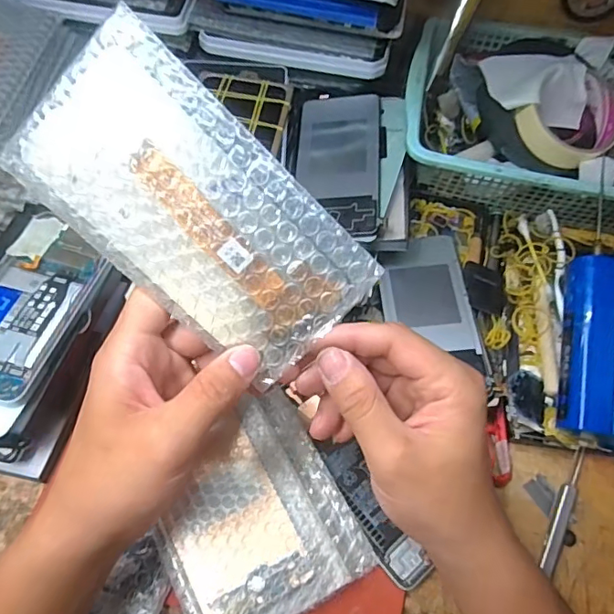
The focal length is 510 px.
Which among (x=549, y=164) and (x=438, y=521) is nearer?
(x=438, y=521)

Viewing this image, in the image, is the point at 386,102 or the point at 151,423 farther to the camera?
the point at 386,102

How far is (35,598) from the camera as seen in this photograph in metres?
0.234

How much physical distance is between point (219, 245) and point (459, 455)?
0.503 ft

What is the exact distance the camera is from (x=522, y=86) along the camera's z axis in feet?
1.400

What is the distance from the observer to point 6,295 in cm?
37.4

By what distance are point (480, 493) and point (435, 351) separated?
7.2 centimetres

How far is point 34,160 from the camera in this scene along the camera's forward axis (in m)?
0.236

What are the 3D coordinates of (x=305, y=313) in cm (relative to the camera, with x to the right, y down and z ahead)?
(-0.1, 0.4, 26.0)

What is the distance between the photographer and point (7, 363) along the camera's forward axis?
0.343m

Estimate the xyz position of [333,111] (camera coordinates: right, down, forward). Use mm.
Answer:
(23, -174, 464)

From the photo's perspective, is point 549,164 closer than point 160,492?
No

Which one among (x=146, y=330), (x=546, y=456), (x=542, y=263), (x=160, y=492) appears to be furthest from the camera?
(x=542, y=263)

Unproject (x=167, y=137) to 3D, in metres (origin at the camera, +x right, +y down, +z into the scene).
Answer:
(-0.064, -0.077, 0.238)

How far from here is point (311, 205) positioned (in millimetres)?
251

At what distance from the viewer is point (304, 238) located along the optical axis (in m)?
0.253

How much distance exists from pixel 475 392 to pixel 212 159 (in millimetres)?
168

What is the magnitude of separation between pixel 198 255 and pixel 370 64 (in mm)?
298

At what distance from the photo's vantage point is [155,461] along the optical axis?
223mm

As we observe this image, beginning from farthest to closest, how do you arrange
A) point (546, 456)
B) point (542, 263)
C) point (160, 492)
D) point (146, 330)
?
1. point (542, 263)
2. point (546, 456)
3. point (146, 330)
4. point (160, 492)

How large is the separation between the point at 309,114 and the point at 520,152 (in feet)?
0.614

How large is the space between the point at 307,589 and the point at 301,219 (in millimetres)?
213

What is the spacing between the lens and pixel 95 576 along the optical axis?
0.253 meters
